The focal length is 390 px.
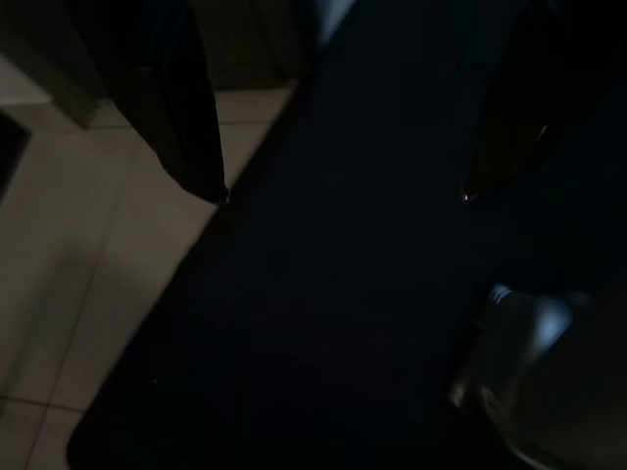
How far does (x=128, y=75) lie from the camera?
0.070 m

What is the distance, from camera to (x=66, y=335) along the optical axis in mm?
894

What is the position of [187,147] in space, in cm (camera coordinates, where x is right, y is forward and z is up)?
(-2.8, 8.4, 2.1)

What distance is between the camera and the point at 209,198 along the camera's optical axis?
0.105 m

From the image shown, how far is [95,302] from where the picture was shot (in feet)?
2.966

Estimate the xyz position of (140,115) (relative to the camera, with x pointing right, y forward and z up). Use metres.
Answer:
(-0.035, 0.077, 0.025)

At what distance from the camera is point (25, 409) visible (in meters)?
0.842

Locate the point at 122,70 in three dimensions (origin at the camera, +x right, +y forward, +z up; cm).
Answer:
(-3.4, 6.9, 3.1)

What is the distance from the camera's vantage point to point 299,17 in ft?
2.792

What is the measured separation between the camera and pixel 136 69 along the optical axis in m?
0.069

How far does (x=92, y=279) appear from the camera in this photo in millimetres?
926

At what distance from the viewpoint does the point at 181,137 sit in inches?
3.21
